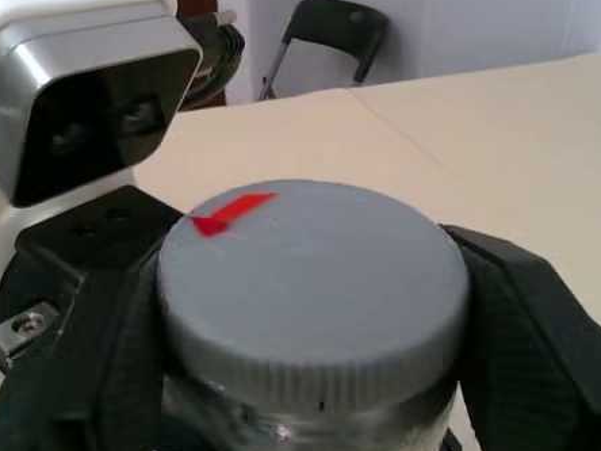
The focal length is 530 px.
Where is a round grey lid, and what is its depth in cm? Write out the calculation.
Position in the image: (325, 302)
Opposite edges: (160, 297), (466, 297)
Size in the image = 466 − 160 = 306 px
Physical size ≈ 4.5 cm
Distance from the camera = focal length × physical size / size in the image = 530 × 4.5 / 306 = 7.8 cm
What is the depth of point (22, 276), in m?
0.125
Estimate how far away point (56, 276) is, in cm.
11.8
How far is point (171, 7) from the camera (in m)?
0.111
